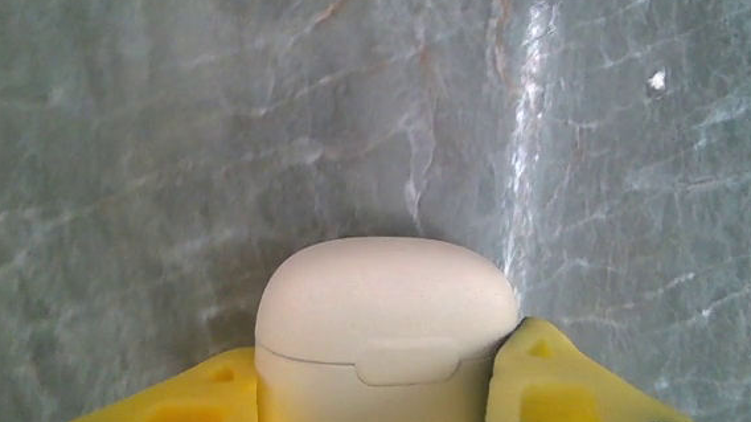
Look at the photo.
Width-wise, the lid at (x=392, y=307) comes in at 22 mm.
The maximum extent of the lid at (x=392, y=307) is roughly 41 mm.
The lid at (x=392, y=307) and the white charging case at (x=381, y=331) sit about 4 mm from each other.
